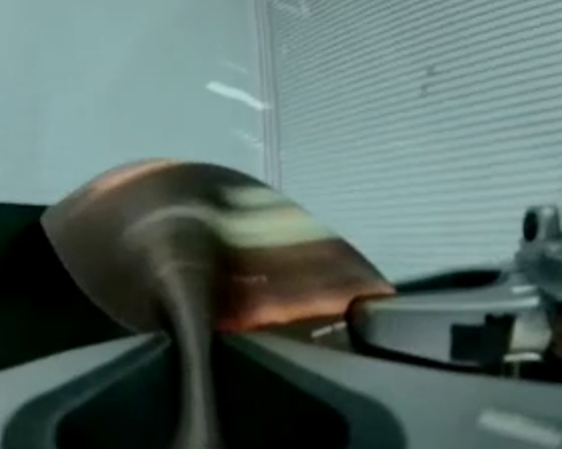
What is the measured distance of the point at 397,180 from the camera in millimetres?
734

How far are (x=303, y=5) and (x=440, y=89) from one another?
1.656ft

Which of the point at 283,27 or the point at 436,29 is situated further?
the point at 283,27

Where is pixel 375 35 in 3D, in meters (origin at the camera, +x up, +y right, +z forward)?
(0.477, 0.274, 0.733)

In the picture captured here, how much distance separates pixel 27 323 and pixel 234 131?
0.701 m

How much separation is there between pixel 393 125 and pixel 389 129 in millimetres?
13

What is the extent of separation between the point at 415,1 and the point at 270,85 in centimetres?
47.9

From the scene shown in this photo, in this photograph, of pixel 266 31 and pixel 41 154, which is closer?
pixel 41 154

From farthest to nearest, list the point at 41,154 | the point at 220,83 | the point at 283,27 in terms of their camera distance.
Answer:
the point at 283,27, the point at 220,83, the point at 41,154

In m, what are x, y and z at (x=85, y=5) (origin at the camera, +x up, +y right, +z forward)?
(0.481, -0.390, 0.457)

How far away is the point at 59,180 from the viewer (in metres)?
0.446

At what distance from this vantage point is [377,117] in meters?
0.751

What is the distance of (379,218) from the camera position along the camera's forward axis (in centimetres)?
76.0

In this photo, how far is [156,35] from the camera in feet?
2.009

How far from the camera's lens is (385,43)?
722 millimetres

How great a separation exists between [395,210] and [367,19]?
1.655ft

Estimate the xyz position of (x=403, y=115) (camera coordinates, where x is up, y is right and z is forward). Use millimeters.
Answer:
(247, 301, 716)

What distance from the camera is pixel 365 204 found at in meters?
0.779

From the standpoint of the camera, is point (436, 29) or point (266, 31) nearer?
point (436, 29)

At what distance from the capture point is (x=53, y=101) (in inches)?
16.74

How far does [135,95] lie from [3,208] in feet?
1.374

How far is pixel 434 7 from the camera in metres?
0.643

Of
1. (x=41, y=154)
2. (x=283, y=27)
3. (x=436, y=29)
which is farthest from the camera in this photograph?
(x=283, y=27)
